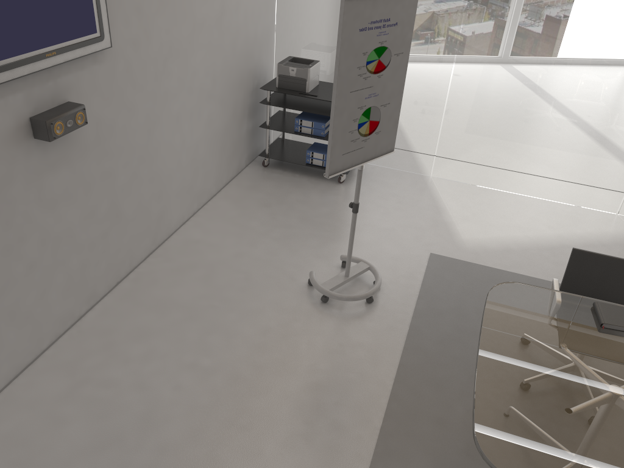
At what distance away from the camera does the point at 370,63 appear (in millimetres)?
3180

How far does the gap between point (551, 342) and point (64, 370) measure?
9.01ft

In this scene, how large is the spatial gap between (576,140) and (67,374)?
4.80 metres

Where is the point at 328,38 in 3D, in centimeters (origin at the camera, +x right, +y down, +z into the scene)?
(16, -199, 550)

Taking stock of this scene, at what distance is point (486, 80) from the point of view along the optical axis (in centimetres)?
521

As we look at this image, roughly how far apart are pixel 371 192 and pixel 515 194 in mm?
1533

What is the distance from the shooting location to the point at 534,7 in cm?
478

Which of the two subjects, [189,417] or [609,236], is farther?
[609,236]

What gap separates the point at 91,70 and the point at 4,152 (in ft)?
2.51

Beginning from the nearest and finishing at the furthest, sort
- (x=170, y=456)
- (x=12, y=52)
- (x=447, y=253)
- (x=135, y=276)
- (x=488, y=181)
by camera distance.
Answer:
(x=12, y=52) → (x=170, y=456) → (x=135, y=276) → (x=447, y=253) → (x=488, y=181)

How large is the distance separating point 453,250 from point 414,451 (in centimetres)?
212

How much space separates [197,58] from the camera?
431 cm

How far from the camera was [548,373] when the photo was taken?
2497 mm

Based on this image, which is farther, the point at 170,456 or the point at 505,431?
the point at 170,456

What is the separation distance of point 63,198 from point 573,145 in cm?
454

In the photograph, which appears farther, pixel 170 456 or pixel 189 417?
pixel 189 417

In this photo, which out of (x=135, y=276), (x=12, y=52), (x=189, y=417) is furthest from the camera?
(x=135, y=276)

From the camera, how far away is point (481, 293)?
4163 mm

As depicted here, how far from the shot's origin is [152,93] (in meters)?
3.83

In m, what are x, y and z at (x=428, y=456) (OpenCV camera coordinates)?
(0.63, 1.20, 2.91)

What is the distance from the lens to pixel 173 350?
3.45 metres

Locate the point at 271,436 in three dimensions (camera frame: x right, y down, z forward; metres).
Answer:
(-0.22, 1.11, 2.95)

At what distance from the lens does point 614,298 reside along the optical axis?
3318 mm
